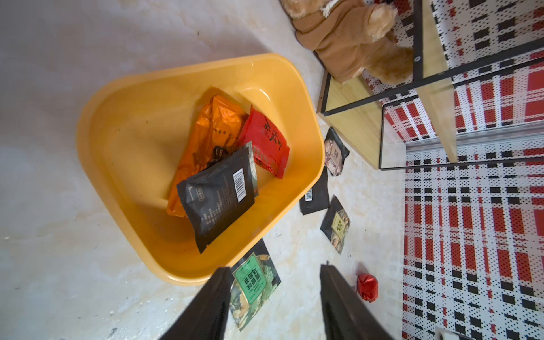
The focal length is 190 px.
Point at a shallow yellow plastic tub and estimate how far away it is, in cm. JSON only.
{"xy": [138, 117], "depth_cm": 18.5}
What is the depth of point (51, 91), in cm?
15.3
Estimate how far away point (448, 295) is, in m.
0.60
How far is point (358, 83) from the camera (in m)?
0.50
